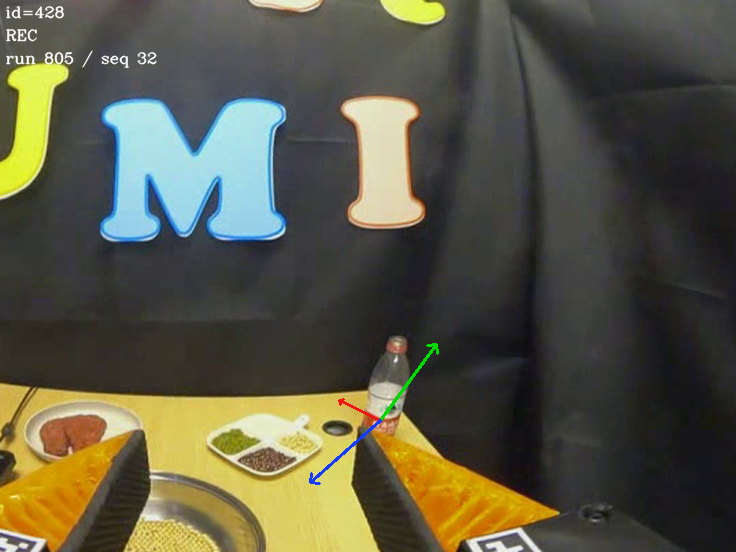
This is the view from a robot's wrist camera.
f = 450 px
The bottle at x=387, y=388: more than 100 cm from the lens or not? No
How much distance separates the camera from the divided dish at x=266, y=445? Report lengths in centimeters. Estimated at 65.2 cm.
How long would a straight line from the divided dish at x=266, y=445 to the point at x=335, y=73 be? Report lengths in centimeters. Just about 79.5 cm.
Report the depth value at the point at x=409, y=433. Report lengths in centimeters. Estimated at 74.7 cm.
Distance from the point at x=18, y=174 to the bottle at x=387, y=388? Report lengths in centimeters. ~81.5 cm
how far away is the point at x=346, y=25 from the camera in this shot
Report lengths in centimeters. The camera is 78.2 cm from the point at x=346, y=25.
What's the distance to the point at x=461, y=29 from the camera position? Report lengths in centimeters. Close to 86.9 cm.
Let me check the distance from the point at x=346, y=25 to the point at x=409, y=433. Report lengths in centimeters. I'd say 91.2 cm.
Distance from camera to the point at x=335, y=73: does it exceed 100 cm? No
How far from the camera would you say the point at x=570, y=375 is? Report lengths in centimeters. Somewhere near 78.3 cm.
